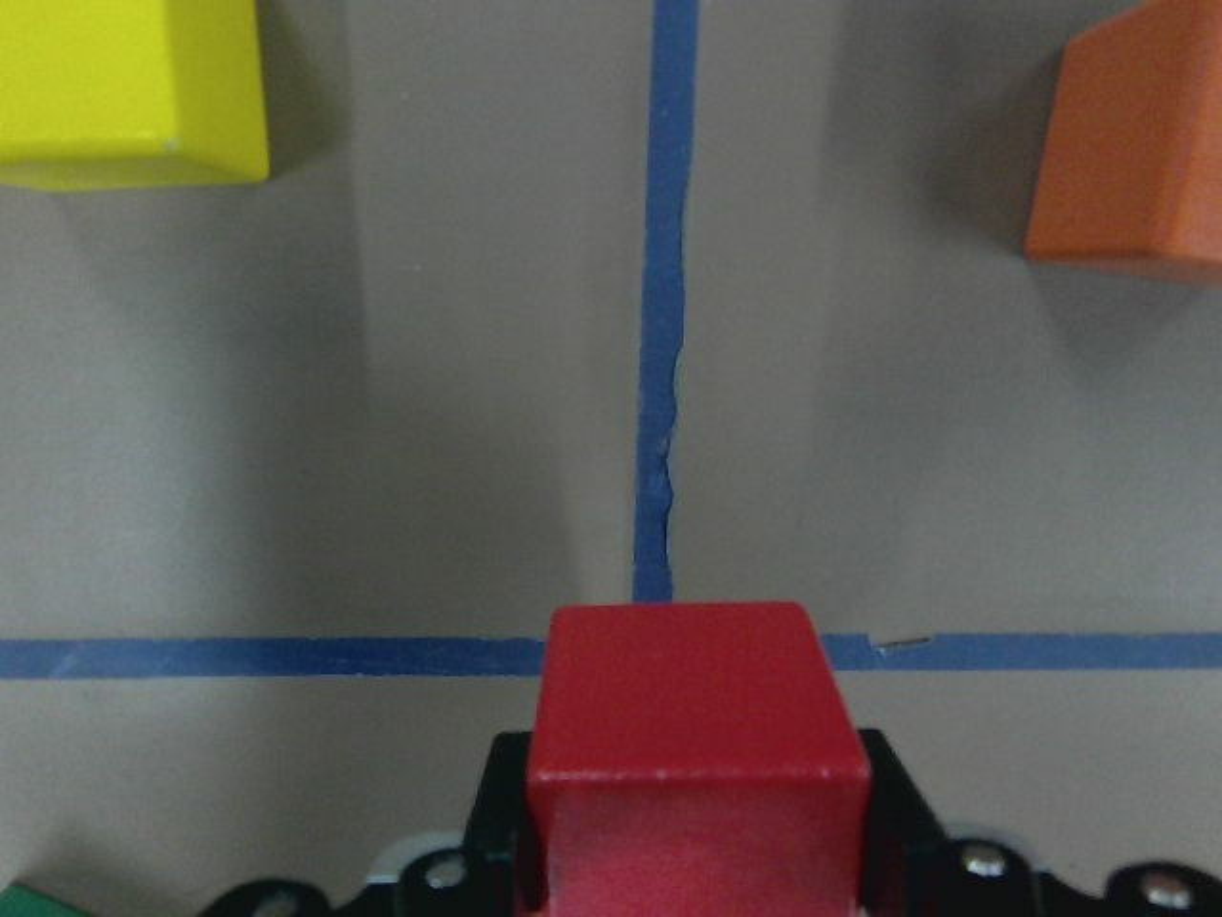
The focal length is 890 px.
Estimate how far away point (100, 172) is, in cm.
16.4
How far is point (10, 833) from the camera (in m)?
0.22
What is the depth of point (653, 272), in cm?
20.0
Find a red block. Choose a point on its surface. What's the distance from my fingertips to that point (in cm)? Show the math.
Where the fingertips would meet: pixel (684, 779), depth ≈ 16.0 cm
Red block: pixel (697, 782), depth ≈ 12.9 cm
Ahead = object depth - fingertip depth = 12.9 - 16.0 = -3.1 cm
Right of the fingertips ≈ -0.1 cm
Down from the fingertips ≈ -1.1 cm
Distance = √(ahead² + right² + down²) = √((-3.1)² + (-0.1)² + (-1.1)²) = 3.3 cm
